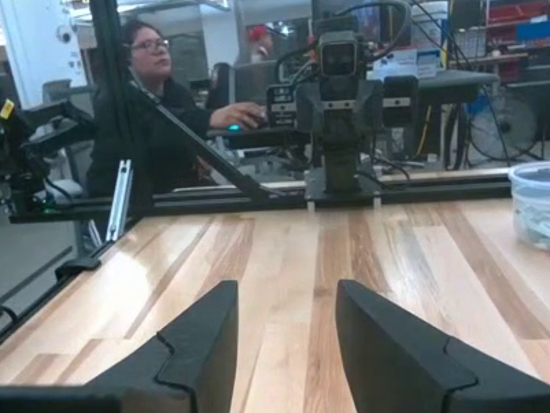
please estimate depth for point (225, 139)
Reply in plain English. The camera depth at point (225, 139) is 132.8 centimeters.
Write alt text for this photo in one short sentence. A robot's gripper is held over a bare wooden table while a person in dark clothing works in the background.
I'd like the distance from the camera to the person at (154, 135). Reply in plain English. The person at (154, 135) appears at a camera distance of 80.0 centimeters.
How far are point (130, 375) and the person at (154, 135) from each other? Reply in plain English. Measured point to point, point (130, 375) and the person at (154, 135) are 78.3 centimeters apart.
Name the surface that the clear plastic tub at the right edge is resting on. The wooden tabletop
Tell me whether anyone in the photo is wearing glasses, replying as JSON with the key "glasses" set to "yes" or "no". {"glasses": "yes"}
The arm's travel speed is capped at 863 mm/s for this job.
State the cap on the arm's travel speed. The arm's travel speed is capped at 863 mm/s.
